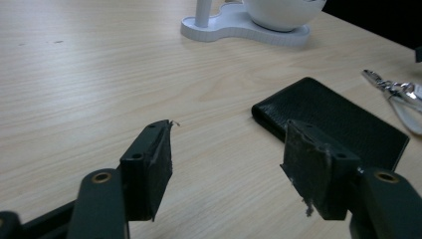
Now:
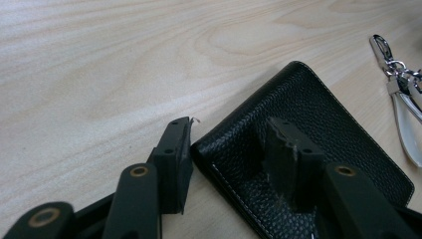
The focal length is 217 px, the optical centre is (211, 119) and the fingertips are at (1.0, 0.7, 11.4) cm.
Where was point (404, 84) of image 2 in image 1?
[395, 91]
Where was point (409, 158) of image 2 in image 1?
[412, 132]
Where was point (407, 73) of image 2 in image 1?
[396, 85]
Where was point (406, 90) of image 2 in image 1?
[398, 94]
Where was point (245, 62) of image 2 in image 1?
[273, 83]
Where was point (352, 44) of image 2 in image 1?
[348, 75]
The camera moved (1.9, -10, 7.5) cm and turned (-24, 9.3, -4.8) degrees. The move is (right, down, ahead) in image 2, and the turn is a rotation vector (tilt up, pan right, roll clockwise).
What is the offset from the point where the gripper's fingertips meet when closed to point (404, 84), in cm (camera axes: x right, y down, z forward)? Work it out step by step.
In image 1: (395, 91)
Lens distortion: small
Without the rotation = (395, 91) rotated by (24, -9.3, 4.8) degrees = (365, 13)
Parallax in y = 13 - 84 = -71 px
Pixels from centre = 13 - 119 = -106 px
Depth = (focal length · move down - pixels from centre · move ahead) / parallax = (217 · (-10) - (-106) · 7.5) / (-71) = (-2170 - (-795)) / (-71) = -1375 / (-71) = 19.4 cm
Right of the camera ≈ 17.5 cm
Down from the camera ≈ -3.2 cm
From the fingertips = (right, down, depth) - fingertips = (17.5, -3.2, 19.4) - (1.0, 0.7, 11.4) = (16.5, -3.9, 8.0) cm
Between the fingers? no
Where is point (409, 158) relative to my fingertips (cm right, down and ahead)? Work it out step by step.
In image 1: (412, 132)
Lens distortion: small
Without the rotation = (412, 132) rotated by (24, -9.3, 4.8) degrees = (364, 57)
Parallax in y = 57 - 158 = -101 px
Pixels from centre = 57 - 119 = -62 px
Depth = (focal length · move down - pixels from centre · move ahead) / parallax = (217 · (-10) - (-62) · 7.5) / (-101) = (-2170 - (-465)) / (-101) = -1705 / (-101) = 16.9 cm
Right of the camera ≈ 15.7 cm
Down from the camera ≈ 3.1 cm
From the fingertips = (right, down, depth) - fingertips = (15.7, 3.1, 16.9) - (1.0, 0.7, 11.4) = (14.7, 2.4, 5.5) cm
Between the fingers? no
